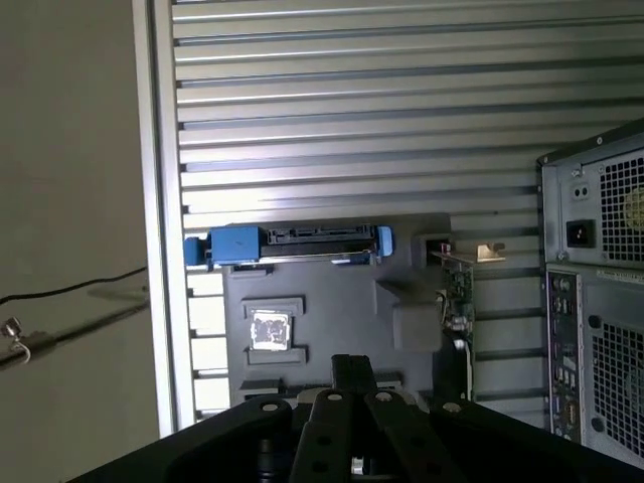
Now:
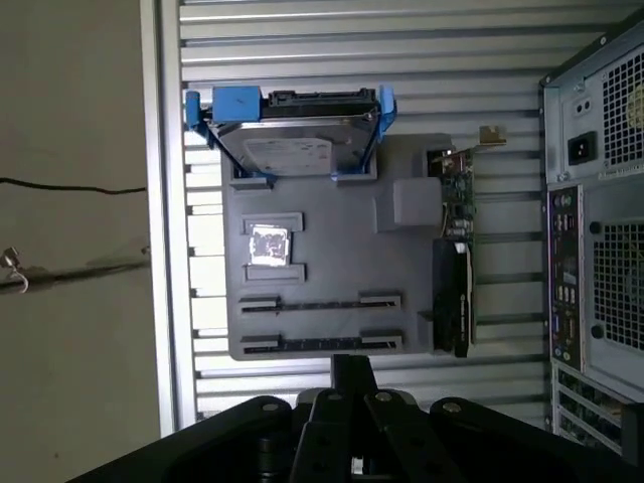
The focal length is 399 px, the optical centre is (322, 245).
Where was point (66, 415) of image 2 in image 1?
[70, 442]
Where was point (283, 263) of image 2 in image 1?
[284, 348]
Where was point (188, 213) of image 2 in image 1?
[189, 296]
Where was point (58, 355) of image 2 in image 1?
[61, 384]
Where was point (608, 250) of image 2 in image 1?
[607, 348]
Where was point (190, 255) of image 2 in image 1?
[192, 337]
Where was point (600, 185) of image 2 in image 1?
[598, 281]
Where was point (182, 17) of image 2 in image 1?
[178, 100]
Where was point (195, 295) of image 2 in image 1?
[198, 376]
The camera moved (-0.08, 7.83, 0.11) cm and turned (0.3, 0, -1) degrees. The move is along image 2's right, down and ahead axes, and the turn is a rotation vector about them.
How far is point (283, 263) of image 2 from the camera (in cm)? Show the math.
Same point in image 1: (284, 348)
Lens distortion: small
With the camera's turn undone = (284, 348) rotated by (-0.3, 0, 1) degrees = (282, 350)
Shift in y = 350 - 263 = 87 px
Pixels from centre = 350 - 245 = 105 px
Depth = (focal length × move down - pixels from centre × move ahead) / shift = (399 × 7.83 - 105 × 0.11) / 87 = (3124.17 - 11.55) / 87 = 3112.62 / 87 = 35.8 cm
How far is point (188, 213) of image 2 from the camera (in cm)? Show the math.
Same point in image 1: (189, 296)
Lens distortion: small
With the camera's turn undone = (189, 296) rotated by (-0.3, 0, 1) degrees = (188, 296)
Shift in y = 296 - 213 = 83 px
Pixels from centre = 296 - 245 = 51 px
Depth = (focal length × move down - pixels from centre × move ahead) / shift = (399 × 7.83 - 51 × 0.11) / 83 = (3124.17 - 5.61) / 83 = 3118.56 / 83 = 37.6 cm
